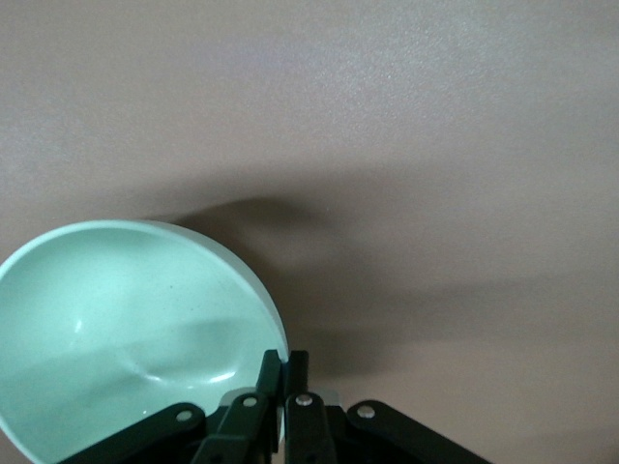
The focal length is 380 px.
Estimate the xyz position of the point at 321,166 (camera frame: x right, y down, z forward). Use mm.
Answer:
(5, -32, 177)

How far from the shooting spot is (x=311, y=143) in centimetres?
17.4

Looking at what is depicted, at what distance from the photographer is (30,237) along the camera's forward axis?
19.8 centimetres

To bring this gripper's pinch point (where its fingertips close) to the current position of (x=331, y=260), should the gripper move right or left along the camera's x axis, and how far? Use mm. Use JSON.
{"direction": "right", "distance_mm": 21}

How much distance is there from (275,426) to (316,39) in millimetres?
157

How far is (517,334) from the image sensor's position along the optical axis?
19.2 cm

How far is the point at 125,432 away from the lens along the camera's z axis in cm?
10.2

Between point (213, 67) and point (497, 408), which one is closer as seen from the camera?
point (213, 67)

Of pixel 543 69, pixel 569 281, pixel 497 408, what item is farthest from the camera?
pixel 497 408

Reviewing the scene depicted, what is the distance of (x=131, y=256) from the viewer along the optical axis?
17.8cm

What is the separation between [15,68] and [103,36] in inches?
1.84

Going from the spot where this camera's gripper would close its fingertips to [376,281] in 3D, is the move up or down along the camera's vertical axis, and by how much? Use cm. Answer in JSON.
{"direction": "up", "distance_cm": 3.5}

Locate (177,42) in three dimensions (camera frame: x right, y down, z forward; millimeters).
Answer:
(-60, -86, 167)

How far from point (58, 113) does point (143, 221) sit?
82 mm

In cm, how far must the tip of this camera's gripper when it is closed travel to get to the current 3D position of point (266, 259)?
5.6

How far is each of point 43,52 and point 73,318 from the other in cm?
12.8

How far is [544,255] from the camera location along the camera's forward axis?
18.0cm

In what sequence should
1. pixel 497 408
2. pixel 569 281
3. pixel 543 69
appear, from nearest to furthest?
1. pixel 543 69
2. pixel 569 281
3. pixel 497 408

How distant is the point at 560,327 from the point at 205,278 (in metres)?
0.18

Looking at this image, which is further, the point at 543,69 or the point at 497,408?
the point at 497,408

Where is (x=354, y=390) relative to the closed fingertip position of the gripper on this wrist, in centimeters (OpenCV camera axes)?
(3.5, 2.8, 4.4)

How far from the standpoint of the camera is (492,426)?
8.19 inches

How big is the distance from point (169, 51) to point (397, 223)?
0.434ft

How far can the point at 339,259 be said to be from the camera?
189mm

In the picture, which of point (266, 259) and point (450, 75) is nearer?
point (450, 75)

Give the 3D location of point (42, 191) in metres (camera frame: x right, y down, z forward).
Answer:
(-0.139, -0.021, 0.191)

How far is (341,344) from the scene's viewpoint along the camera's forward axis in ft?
0.66
